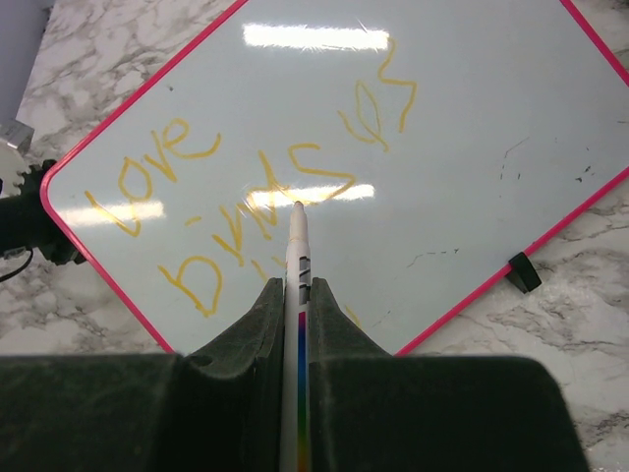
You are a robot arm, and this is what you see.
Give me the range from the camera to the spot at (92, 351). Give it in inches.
around 18.6 inches
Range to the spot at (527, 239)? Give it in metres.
around 0.303 metres
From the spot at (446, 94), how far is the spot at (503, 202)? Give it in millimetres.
around 95 millimetres
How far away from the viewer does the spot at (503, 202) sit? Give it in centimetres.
around 30.1 centimetres
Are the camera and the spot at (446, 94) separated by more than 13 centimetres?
yes
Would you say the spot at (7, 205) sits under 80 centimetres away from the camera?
yes
